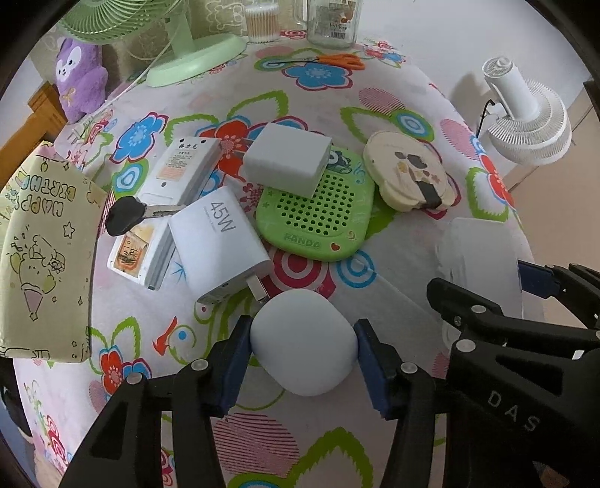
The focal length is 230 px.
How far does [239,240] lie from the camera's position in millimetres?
119

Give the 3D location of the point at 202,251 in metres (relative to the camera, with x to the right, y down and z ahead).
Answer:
(-0.055, -0.006, 0.117)

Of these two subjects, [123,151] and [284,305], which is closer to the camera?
[284,305]

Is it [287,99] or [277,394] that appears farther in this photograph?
[287,99]

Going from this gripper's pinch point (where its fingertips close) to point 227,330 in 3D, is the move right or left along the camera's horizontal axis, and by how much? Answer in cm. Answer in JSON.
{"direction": "left", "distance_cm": 4.5}

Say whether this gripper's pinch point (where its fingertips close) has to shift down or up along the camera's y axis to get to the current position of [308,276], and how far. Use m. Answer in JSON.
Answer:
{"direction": "up", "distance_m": 0.026}

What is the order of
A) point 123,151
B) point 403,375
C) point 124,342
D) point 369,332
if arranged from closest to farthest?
point 403,375 → point 369,332 → point 124,342 → point 123,151

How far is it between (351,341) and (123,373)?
0.163m

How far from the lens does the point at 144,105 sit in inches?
7.98

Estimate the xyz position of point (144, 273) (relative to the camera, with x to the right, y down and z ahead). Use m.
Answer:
(-0.099, 0.007, 0.119)

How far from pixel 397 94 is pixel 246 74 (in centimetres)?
18.5

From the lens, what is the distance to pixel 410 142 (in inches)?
6.35

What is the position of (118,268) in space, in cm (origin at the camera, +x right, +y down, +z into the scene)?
(-12.5, 0.4, 12.0)

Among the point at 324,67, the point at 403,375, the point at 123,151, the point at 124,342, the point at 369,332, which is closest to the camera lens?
the point at 403,375

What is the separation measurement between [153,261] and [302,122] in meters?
0.166

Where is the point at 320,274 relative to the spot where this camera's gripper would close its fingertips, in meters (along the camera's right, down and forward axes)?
(0.011, -0.027, 0.010)

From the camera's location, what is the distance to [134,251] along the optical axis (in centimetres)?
12.3

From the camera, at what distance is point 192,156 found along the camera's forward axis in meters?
0.145

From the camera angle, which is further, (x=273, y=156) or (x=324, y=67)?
(x=324, y=67)

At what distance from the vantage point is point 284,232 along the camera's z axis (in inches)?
5.52

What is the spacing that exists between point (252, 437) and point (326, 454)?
48mm

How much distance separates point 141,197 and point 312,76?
0.225 m

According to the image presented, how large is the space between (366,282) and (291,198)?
72 millimetres

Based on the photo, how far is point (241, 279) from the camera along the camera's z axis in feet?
0.400

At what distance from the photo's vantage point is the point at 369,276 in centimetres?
14.0

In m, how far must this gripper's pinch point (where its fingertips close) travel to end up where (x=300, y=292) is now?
0.027

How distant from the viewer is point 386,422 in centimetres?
11.3
